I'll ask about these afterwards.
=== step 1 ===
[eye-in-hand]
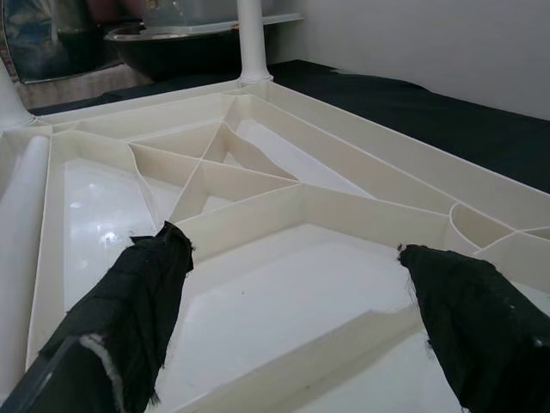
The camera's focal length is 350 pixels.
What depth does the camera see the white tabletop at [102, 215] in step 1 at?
~28.1 centimetres
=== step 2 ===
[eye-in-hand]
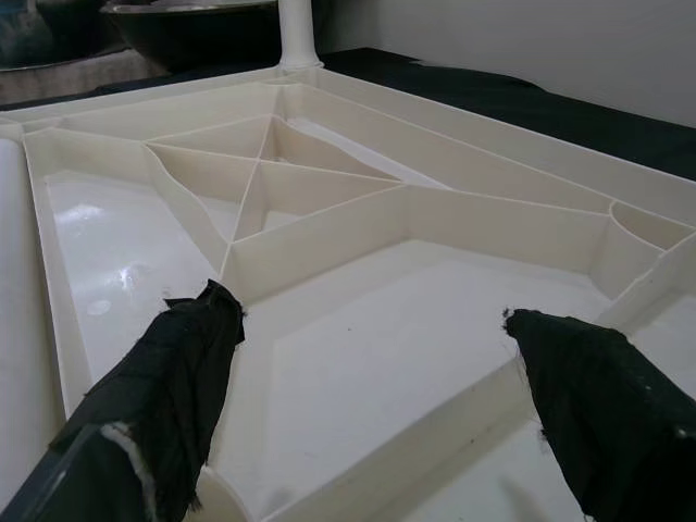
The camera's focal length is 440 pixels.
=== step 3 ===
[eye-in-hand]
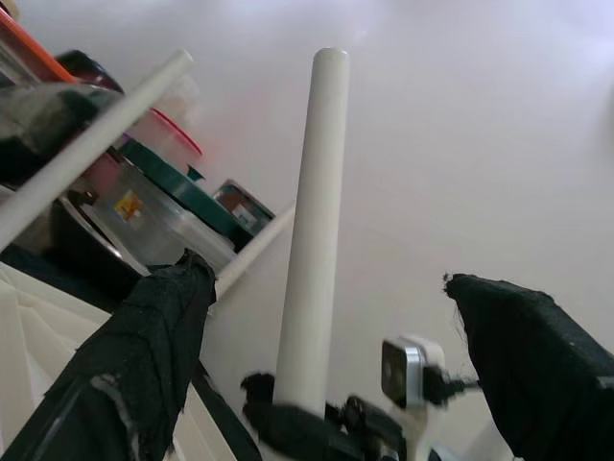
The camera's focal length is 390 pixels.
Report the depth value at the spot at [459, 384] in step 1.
~7.6 centimetres
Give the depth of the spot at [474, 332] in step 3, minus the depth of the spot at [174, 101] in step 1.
-38.2 centimetres
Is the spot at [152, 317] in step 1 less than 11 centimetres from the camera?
Yes
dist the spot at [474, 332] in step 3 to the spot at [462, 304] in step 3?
~0.7 centimetres
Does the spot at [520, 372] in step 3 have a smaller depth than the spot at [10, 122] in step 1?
Yes
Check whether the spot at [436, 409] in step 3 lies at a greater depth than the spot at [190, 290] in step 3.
Yes
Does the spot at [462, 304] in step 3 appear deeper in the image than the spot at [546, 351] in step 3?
Yes
